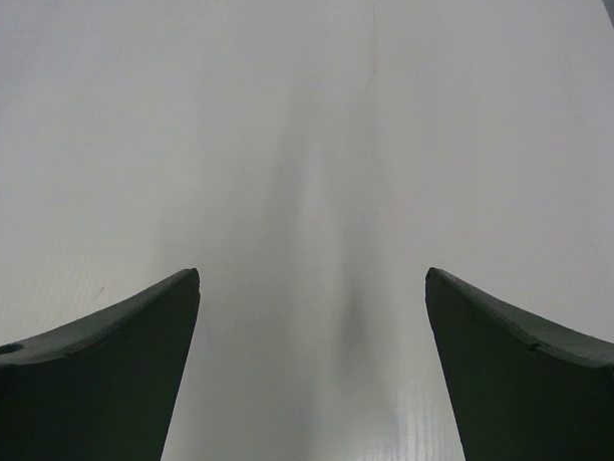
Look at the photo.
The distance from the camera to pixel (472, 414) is 10 centimeters.
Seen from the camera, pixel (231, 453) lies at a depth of 22 centimeters.
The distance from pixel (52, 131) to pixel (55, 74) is 7 centimeters.
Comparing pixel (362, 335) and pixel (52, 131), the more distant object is pixel (52, 131).
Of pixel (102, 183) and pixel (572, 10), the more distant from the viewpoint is pixel (572, 10).
